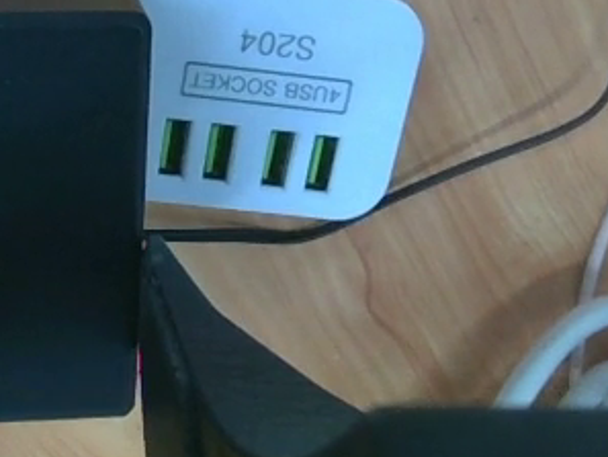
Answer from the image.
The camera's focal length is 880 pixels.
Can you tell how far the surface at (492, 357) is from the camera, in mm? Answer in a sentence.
The range from the camera to the surface at (492, 357) is 258mm.
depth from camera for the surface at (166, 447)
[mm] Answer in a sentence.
From the viewpoint of this photo, the surface at (166, 447) is 103mm away.
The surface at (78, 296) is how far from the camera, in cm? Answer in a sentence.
In camera coordinates, the surface at (78, 296) has a depth of 13.8cm.
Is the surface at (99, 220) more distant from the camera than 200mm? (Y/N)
N
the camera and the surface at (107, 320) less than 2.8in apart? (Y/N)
N
